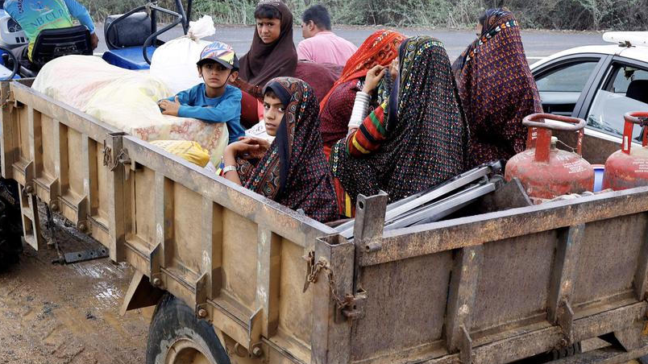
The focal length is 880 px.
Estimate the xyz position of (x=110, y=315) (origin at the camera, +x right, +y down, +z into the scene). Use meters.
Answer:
(-1.31, 0.82, 5.31)

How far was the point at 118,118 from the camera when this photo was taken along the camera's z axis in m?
4.10

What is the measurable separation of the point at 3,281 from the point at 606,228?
4.08 metres

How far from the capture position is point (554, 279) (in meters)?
3.09

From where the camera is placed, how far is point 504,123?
425cm

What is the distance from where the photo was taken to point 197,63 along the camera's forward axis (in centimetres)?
462

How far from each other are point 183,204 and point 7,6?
3605mm

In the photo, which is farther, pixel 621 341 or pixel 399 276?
pixel 621 341

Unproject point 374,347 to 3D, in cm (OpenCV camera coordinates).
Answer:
(16, 51, 273)

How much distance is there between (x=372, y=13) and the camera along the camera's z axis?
817 inches

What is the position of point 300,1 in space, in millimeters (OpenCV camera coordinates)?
(-563, -4234, 20656)

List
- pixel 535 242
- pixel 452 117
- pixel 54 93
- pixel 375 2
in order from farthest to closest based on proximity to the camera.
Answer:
1. pixel 375 2
2. pixel 54 93
3. pixel 452 117
4. pixel 535 242

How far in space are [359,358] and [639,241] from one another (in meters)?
1.28

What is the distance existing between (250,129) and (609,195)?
2.10m

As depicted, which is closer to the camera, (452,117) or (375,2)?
(452,117)

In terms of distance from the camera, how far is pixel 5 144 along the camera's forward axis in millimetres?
4825

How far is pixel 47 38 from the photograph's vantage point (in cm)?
594

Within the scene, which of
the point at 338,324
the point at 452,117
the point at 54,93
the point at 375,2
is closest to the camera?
the point at 338,324

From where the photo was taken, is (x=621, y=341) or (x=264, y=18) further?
(x=264, y=18)

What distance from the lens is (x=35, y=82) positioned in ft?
15.9

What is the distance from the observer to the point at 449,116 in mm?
3789

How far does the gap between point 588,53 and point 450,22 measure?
46.4 feet

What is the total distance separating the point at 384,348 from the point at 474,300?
0.35m
